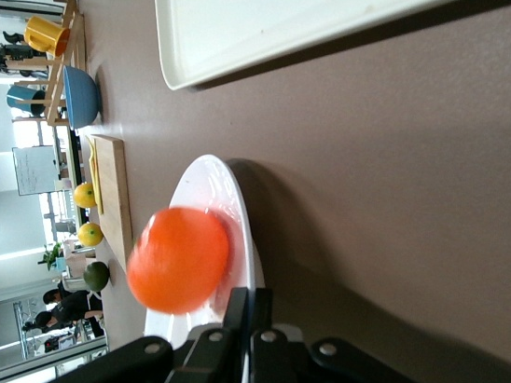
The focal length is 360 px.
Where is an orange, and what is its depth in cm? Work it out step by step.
Position in the image: (178, 257)
Endpoints: (156, 310), (201, 211)
Size in pixels = sqrt((201 - 156)^2 + (310 - 211)^2) = 109 px
Real size ≈ 6.7 cm
Depth = focal length * real size / size in pixels = 360 * 6.7 / 109 = 22.1 cm
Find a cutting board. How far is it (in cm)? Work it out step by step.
Position in the image: (114, 220)
Endpoints: (106, 136), (120, 264)
Size in pixels = sqrt((120 - 106)^2 + (264 - 136)^2) = 129 px
Real size ≈ 24.7 cm
Depth = focal length * real size / size in pixels = 360 * 24.7 / 129 = 68.9 cm
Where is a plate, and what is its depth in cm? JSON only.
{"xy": [207, 186], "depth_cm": 25.8}
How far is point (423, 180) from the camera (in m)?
0.129
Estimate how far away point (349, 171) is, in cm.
16.0
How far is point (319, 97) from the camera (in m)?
0.171
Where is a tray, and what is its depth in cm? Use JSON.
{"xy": [234, 12], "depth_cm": 22.4}
